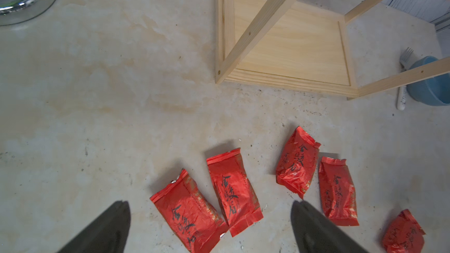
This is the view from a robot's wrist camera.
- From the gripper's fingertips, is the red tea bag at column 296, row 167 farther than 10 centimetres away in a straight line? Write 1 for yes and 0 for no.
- 1
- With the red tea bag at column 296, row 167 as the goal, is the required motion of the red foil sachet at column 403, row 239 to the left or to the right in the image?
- Left
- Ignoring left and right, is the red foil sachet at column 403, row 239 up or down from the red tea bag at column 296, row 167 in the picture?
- Down
